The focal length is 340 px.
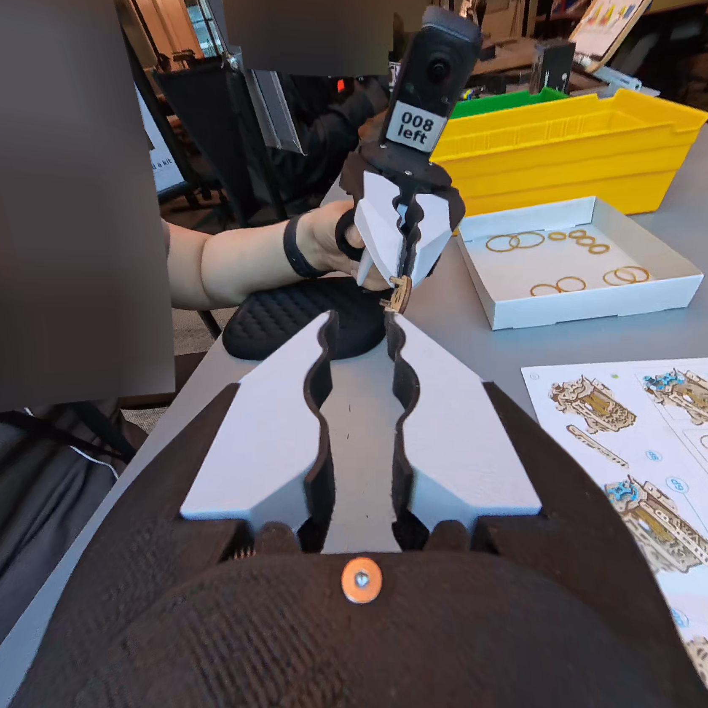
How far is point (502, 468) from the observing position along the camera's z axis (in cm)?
7.0

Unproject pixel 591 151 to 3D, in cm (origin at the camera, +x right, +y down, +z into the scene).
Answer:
(26.6, -22.8, 36.3)

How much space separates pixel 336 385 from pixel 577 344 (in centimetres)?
21.2

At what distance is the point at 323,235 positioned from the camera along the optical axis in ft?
1.031

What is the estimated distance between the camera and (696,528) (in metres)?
0.174

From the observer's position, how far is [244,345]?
0.352 m

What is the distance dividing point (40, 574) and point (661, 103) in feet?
2.529

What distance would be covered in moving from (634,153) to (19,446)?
24.93 inches

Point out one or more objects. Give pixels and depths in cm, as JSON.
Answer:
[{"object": "white tray", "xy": [576, 312], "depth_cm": 29.6}]

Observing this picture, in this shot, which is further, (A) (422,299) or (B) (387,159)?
(A) (422,299)

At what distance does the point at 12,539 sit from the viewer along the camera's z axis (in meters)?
0.251

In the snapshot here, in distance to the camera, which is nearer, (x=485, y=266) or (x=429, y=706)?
(x=429, y=706)

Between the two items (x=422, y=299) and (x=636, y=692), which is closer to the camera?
(x=636, y=692)

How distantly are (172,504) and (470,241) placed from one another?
458mm

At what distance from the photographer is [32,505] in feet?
0.872

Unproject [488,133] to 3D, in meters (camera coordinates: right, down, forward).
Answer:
(0.217, -0.355, 0.527)

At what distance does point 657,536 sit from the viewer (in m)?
0.176

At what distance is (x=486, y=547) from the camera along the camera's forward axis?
0.061m
